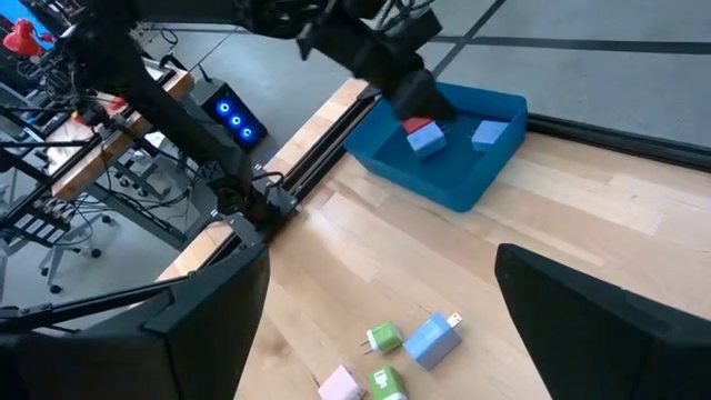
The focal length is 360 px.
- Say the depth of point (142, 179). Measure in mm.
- The camera is 2839 millimeters from point (142, 179).
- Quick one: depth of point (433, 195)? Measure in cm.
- Depth: 53.8 centimeters.
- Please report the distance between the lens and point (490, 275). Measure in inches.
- Roughly 17.8 inches from the viewpoint.
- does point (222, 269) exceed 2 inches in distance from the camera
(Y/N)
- Y
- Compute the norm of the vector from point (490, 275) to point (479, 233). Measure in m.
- My estimate is 0.063 meters.
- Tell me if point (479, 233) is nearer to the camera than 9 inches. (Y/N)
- N
